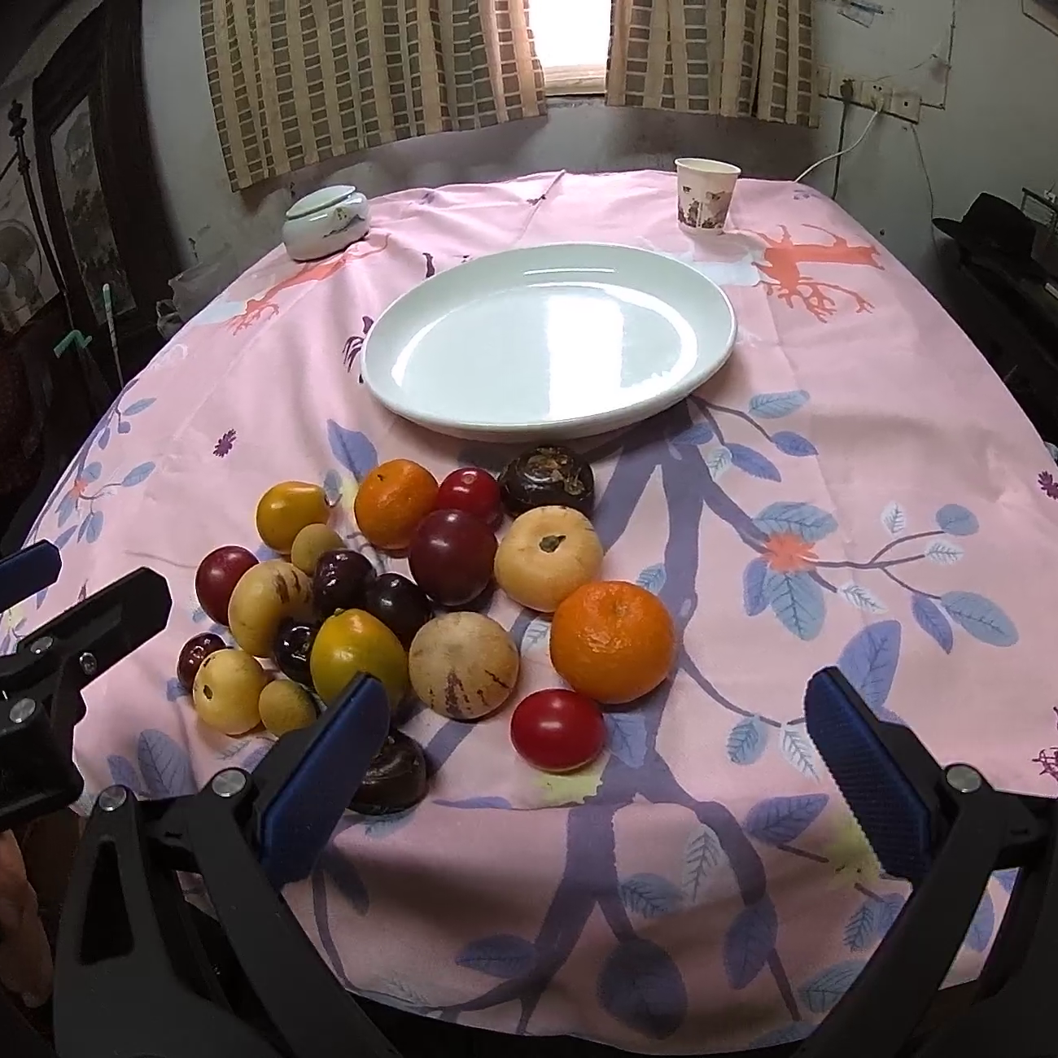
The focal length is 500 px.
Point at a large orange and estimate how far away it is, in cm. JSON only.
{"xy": [612, 633], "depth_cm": 16.9}
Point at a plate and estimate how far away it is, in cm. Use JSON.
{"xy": [566, 339], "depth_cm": 33.6}
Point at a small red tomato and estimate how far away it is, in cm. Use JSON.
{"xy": [557, 729], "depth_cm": 16.0}
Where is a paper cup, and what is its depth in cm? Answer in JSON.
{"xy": [707, 181], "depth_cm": 42.4}
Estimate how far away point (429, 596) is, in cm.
20.5
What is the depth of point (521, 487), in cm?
23.1
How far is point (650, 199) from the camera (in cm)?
56.0
